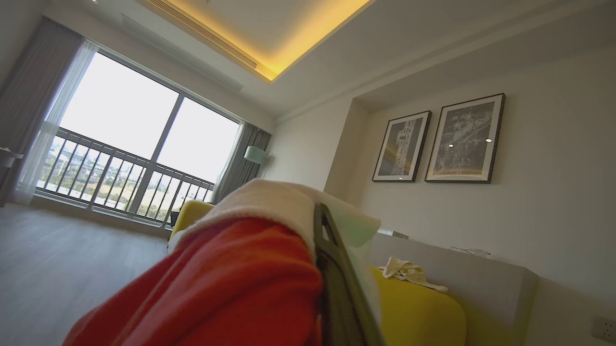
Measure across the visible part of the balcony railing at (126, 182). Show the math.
Actual span: about 71.4 cm
Endpoints: (116, 211), (137, 155)
Span in pixels = sqrt((137 - 116)^2 + (211 - 155)^2) = 60 px
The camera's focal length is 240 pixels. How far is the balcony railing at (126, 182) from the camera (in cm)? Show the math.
Depth = focal length * actual span / span in pixels = 240 * 71.4 / 60 = 285.6 cm
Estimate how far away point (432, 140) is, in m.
1.734
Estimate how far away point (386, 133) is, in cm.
213.4
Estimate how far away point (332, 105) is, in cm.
261.0
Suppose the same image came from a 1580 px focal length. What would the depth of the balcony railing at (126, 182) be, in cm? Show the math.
Depth = focal length * actual span / span in pixels = 1580 * 71.4 / 60 = 1880.2 cm
